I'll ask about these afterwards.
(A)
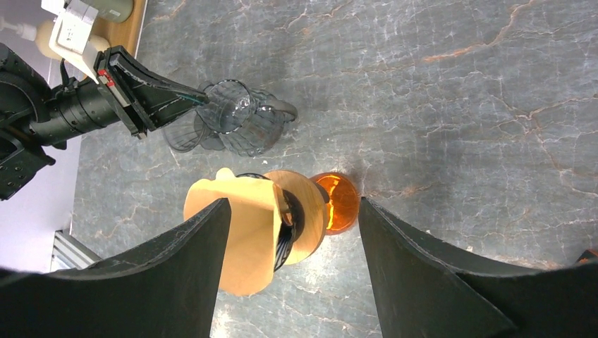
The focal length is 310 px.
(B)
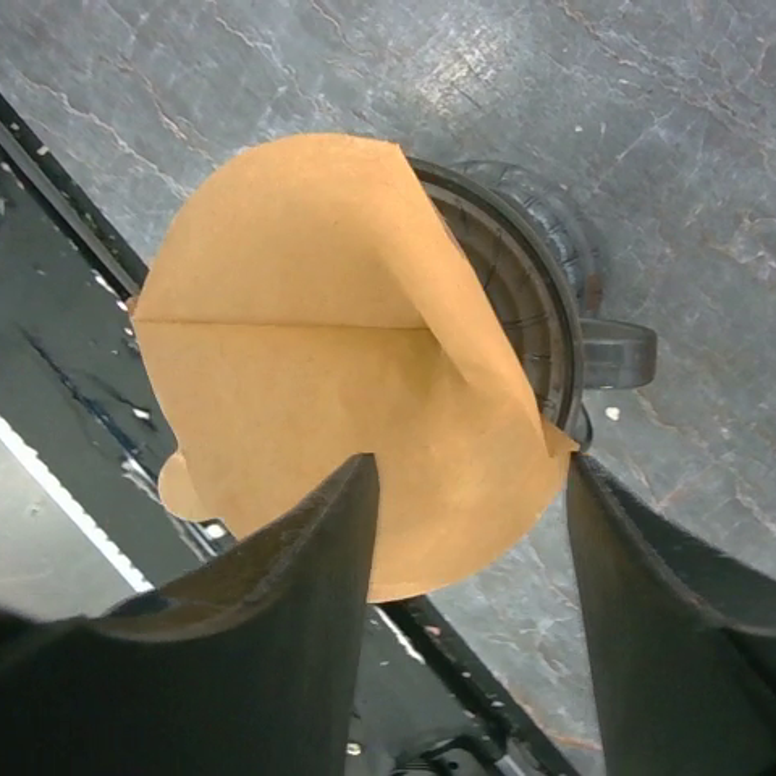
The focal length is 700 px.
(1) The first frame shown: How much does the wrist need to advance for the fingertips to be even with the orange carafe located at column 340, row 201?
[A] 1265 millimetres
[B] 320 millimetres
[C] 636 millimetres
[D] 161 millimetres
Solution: [D]
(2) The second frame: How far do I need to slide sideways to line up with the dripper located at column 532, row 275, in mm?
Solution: right: 15 millimetres
